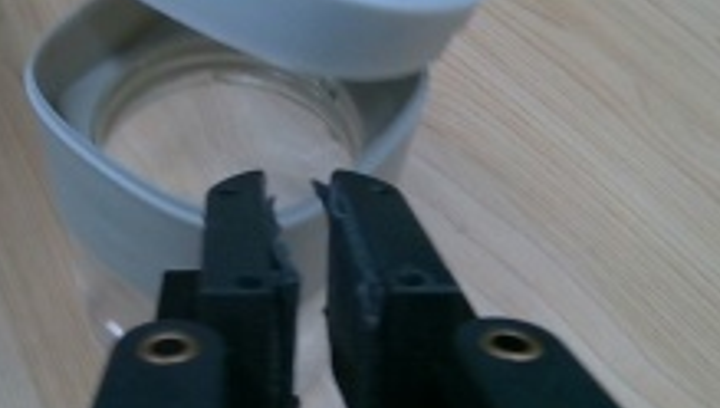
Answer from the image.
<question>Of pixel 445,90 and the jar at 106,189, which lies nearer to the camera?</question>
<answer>The jar at 106,189.</answer>
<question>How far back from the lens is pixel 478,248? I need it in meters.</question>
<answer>About 0.265 meters.</answer>
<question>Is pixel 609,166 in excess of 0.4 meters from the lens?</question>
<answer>No.</answer>
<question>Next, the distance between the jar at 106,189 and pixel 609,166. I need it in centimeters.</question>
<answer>About 22.9 centimeters.</answer>
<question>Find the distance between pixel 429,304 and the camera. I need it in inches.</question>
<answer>About 3.0 inches.</answer>
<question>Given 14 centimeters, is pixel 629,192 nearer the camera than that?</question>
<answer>No.</answer>
